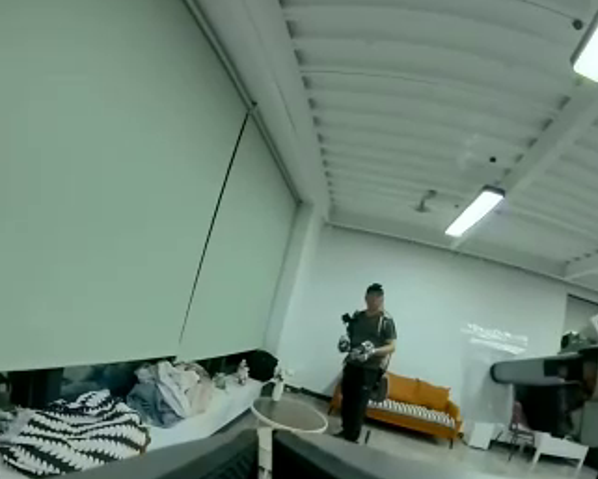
> Along the viewing direction, how far away is point [353, 123] (feet)?
8.5
> Find which of point [67, 142] and point [265, 183] lies farther from the camera.
point [265, 183]
> camera to point [84, 401] distance pls
Give it in feet.
2.2
> Point [213, 82] — depth (feet)?
5.3
> What's the length of the vector from point [265, 183] to point [198, 211] (feet)?
3.4
> Find the distance between point [520, 390] and the camera. Give it in feet.
0.9
> Would you say point [198, 211] lies more than 2 ft from where the camera is?
Yes
> How far is point [84, 401] to point [353, 123] (feet)?
9.0
